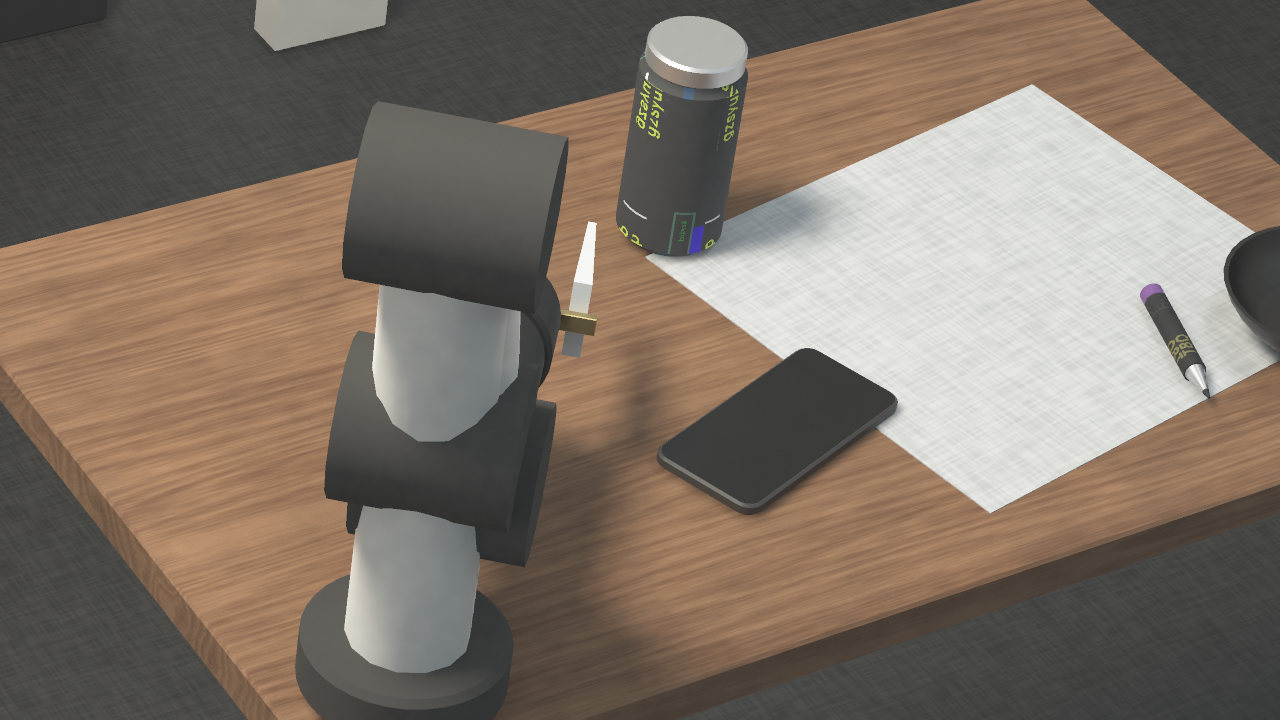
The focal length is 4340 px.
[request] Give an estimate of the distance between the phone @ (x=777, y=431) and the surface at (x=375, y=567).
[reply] 37 centimetres.
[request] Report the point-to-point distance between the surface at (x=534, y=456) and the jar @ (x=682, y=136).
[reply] 43 centimetres.
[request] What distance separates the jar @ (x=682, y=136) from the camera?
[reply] 265 centimetres.
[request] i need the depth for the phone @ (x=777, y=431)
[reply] 257 centimetres.
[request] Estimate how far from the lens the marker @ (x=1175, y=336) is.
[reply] 269 centimetres.
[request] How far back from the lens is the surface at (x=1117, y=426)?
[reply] 263 centimetres.
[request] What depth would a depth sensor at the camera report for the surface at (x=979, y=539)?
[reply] 253 centimetres.
